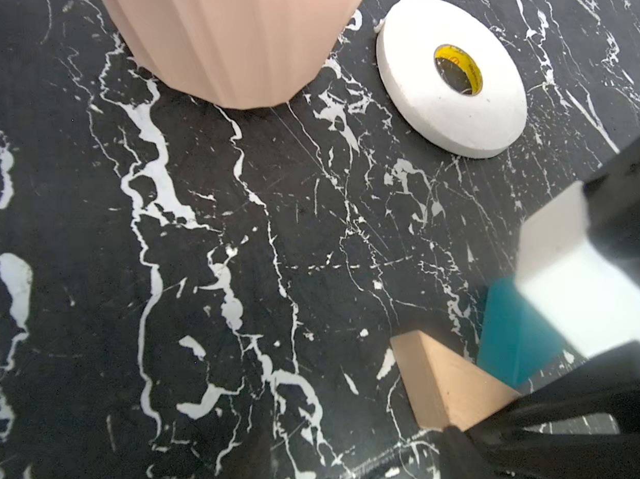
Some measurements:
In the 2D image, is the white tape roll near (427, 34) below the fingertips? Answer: No.
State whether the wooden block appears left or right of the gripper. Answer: Right.
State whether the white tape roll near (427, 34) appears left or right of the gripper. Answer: Right.
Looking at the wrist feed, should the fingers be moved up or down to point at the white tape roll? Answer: Up.
